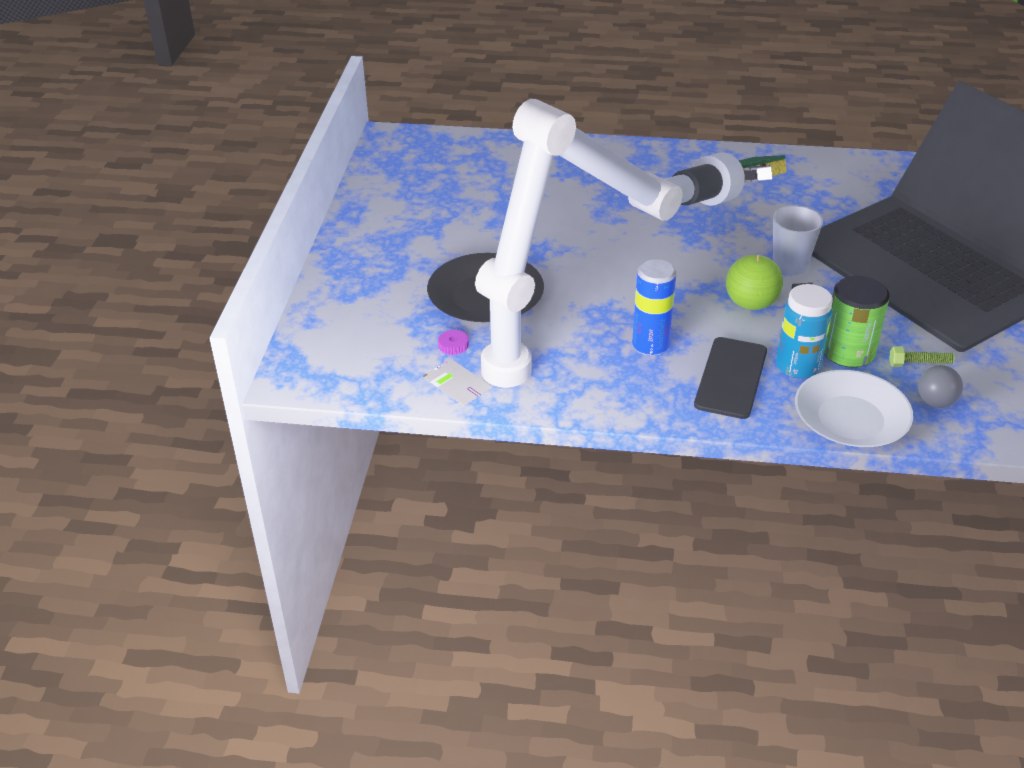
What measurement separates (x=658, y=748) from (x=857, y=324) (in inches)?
31.07

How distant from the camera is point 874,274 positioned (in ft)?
6.007

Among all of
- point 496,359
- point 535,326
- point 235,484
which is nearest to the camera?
point 496,359

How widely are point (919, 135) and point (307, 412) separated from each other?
245.4 cm

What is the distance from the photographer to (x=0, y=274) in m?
2.988

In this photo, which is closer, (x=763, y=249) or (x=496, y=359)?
(x=496, y=359)

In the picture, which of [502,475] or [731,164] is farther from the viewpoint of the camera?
[502,475]

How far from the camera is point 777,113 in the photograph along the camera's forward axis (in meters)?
3.572

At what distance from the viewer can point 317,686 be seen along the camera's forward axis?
81.39 inches

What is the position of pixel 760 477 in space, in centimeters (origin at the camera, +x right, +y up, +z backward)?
(50.1, -18.8, -243.6)

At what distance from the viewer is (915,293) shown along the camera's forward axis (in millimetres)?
1794

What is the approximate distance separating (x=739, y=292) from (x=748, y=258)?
5.3cm

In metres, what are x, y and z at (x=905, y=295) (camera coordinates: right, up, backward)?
(0.583, 0.131, -1.790)

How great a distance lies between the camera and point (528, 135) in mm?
1477

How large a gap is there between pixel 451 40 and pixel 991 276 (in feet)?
8.264

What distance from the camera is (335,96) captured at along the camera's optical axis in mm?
2042

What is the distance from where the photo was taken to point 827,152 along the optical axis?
2128mm

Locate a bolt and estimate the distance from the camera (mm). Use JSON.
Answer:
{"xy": [919, 357], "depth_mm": 1675}

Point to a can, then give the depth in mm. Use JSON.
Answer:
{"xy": [856, 321], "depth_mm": 1628}
